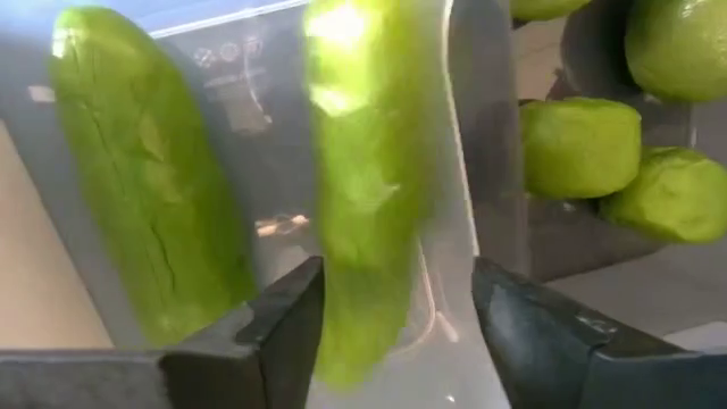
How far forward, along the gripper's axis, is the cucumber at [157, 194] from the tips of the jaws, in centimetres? 1.1 cm
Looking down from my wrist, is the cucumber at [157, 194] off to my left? yep
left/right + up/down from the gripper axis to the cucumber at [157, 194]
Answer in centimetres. left: 7.5 cm / up: 2.1 cm
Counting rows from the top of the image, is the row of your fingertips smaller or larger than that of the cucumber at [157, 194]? larger
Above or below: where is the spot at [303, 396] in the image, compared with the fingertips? below
